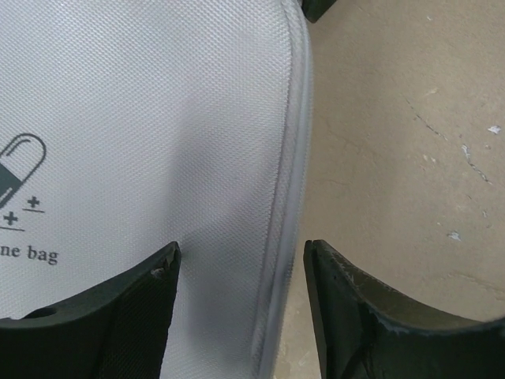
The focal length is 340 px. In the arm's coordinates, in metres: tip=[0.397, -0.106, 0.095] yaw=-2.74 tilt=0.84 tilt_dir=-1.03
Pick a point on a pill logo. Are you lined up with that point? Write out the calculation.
Pill logo: pixel (12, 167)
Spot straight below the gripper: (249, 250)
Offset right in the image ~ -0.115 m
Offset up in the image ~ 0.037 m
Image right, in the arm's axes = (cos(yaw), sin(yaw)) = (cos(-2.74), sin(-2.74)) = (-0.920, -0.391)
Image up, in the arm's axes = (-sin(yaw), cos(yaw)) = (0.391, -0.920)
Move = offset right * image right + offset up * image up = -0.115 * (-0.920, -0.391) + 0.037 * (0.391, -0.920) = (0.120, 0.011) m
Goal = tip + move = (0.397, -0.106) + (0.120, 0.011) = (0.517, -0.095) m
Distance to move = sqrt(0.120**2 + 0.011**2) = 0.121 m
Lined up (within 0.02 m)? 0.121 >= 0.02, so no
